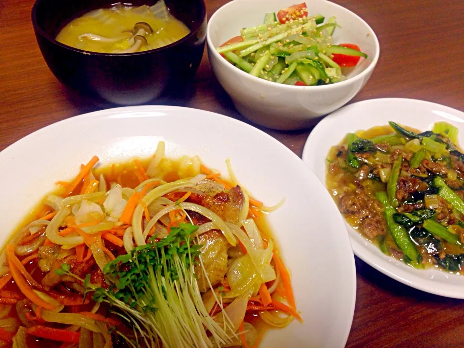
front-most of the sliced onion at 148,201, the green stem at 394,181 = sliced onion
range the green stem at 394,181 to the shredded carrot at 26,286 (inches) = 10.0
viewer distance to the shredded carrot at 26,286 (inches) = 9.6
